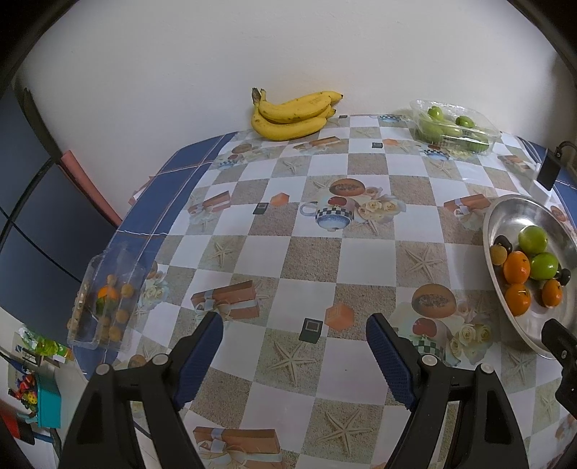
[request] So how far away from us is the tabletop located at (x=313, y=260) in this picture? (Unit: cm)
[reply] The camera is 26.4 centimeters from the tabletop located at (x=313, y=260).
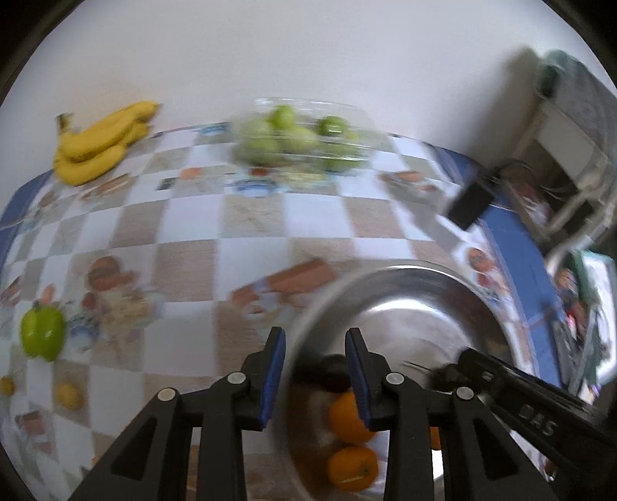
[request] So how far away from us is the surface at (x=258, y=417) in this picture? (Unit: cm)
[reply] The camera is 6.3 centimeters from the surface at (x=258, y=417).
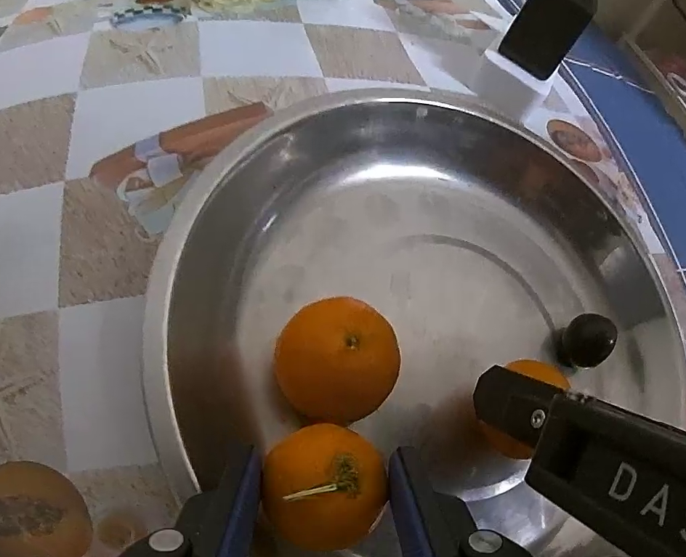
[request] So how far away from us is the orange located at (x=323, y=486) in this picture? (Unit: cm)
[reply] The camera is 10.5 centimeters from the orange located at (x=323, y=486).
